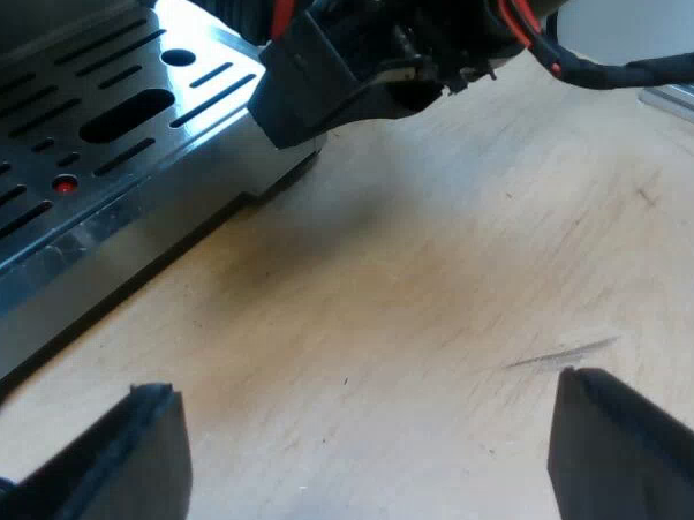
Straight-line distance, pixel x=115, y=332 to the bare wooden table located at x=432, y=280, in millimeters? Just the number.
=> 166
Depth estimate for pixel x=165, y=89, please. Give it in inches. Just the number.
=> 14.5
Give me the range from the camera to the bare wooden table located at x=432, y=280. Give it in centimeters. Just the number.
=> 38.2
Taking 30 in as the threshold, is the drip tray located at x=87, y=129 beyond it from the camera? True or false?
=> False.
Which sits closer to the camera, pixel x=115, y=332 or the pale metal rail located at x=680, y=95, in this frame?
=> pixel x=115, y=332
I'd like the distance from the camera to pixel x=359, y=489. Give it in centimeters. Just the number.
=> 29.1
